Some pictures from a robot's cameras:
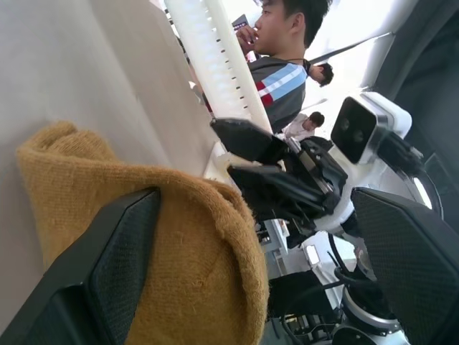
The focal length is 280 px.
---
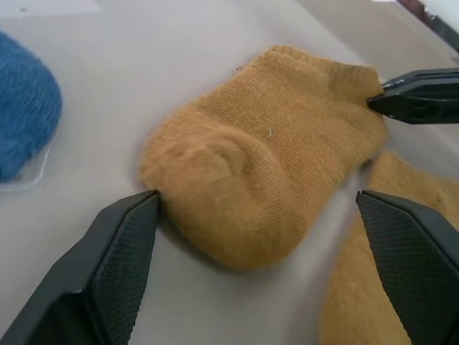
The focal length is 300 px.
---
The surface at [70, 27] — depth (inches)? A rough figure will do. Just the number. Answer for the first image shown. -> 8
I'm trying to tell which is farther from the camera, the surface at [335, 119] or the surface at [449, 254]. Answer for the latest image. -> surface at [335, 119]
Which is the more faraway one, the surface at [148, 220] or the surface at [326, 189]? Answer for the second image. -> surface at [326, 189]
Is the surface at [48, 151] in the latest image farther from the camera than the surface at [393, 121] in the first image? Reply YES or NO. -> NO
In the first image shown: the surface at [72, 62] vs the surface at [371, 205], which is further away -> surface at [72, 62]
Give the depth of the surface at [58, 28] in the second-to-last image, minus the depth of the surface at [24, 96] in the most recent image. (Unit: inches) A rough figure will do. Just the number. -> 4
